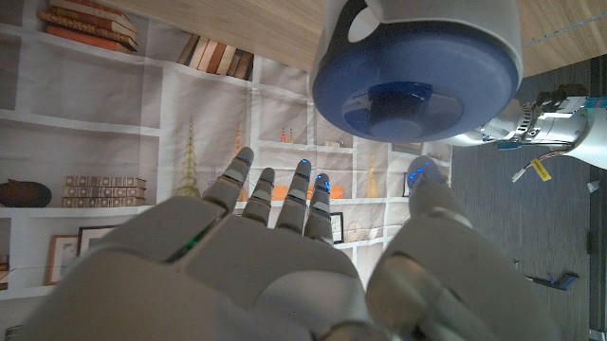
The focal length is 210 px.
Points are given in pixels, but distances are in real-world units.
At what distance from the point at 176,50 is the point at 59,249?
46.1 centimetres

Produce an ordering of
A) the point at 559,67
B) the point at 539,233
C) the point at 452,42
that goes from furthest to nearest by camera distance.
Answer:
1. the point at 539,233
2. the point at 559,67
3. the point at 452,42

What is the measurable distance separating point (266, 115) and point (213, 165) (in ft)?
0.652

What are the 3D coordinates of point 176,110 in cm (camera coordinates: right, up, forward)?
(-31.7, 15.3, 51.8)

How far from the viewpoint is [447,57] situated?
0.363ft

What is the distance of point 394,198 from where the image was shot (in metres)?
0.809

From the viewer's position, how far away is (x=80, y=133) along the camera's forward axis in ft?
1.433

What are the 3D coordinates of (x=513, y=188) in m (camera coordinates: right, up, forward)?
(1.449, -0.064, 1.488)

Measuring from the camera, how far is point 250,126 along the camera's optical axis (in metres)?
0.595

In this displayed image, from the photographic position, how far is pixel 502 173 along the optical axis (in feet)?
4.986

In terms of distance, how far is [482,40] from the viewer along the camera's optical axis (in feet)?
0.342

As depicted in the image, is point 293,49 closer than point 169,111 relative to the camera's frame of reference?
No

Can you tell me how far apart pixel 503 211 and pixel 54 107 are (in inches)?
87.95

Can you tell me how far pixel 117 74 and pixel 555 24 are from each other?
0.961 metres

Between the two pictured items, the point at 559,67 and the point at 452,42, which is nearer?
the point at 452,42

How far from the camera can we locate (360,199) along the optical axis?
745 mm

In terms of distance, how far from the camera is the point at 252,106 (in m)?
0.599

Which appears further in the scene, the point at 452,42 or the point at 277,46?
the point at 277,46

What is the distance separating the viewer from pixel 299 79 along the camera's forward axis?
2.218 feet

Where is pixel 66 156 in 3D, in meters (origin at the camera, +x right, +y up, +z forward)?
(-0.483, 0.040, 0.427)

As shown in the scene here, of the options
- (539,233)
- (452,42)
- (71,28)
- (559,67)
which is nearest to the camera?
(452,42)

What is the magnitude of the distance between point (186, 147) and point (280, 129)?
0.830ft

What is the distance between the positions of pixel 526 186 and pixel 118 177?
2146mm
